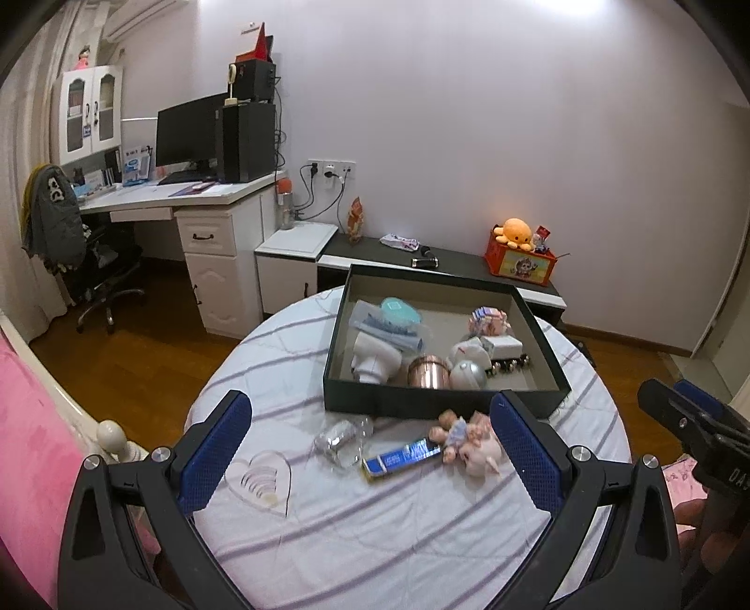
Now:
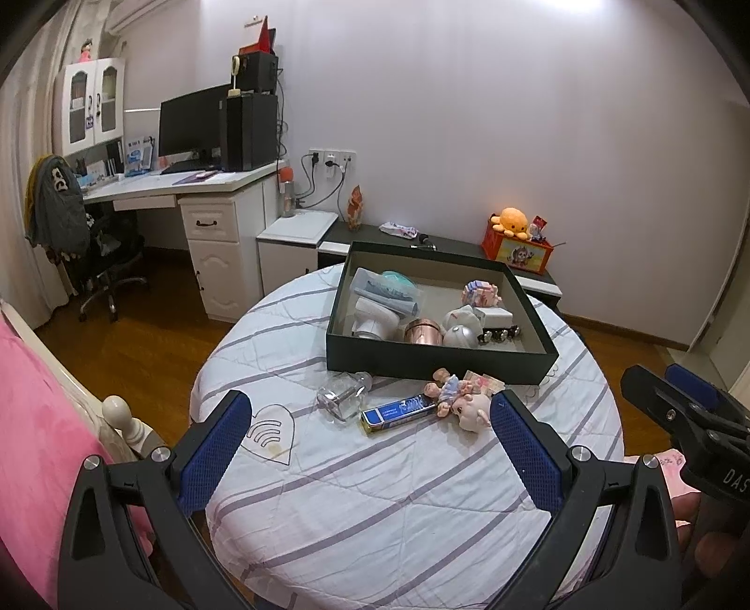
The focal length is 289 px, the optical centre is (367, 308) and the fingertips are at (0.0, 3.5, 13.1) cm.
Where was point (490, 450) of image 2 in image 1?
[497, 494]
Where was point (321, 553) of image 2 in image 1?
[321, 604]
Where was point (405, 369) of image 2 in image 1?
[409, 410]
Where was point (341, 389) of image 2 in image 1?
[339, 435]
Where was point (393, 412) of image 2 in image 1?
[396, 459]
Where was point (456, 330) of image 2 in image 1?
[464, 367]
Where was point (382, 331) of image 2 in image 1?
[384, 370]
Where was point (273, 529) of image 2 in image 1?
[272, 581]
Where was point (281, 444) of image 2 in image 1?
[277, 494]
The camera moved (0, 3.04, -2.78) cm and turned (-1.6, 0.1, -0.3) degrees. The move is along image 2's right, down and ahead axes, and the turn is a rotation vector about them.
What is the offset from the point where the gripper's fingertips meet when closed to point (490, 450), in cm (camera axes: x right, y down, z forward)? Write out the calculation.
Match in image 1: (497, 494)
Lens distortion: too large to triangulate
Depth ~ 25.0 cm
Right of the camera ~ 12.5 cm
Down from the camera ~ 14.4 cm
From the fingertips = (right, down, depth) - fingertips = (12.5, 14.4, 25.0) - (0.0, 3.5, 13.1) = (12.5, 10.9, 11.9) cm
If I closed now, would that point be between the fingertips? no
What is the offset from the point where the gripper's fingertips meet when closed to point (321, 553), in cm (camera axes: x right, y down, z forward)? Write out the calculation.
Match in image 1: (321, 604)
Lens distortion: too large to triangulate
Depth ~ 16.3 cm
Right of the camera ~ -3.6 cm
Down from the camera ~ 19.1 cm
From the fingertips = (right, down, depth) - fingertips = (-3.6, 19.1, 16.3) - (0.0, 3.5, 13.1) = (-3.6, 15.6, 3.2) cm
If I closed now, would that point be between the fingertips? no
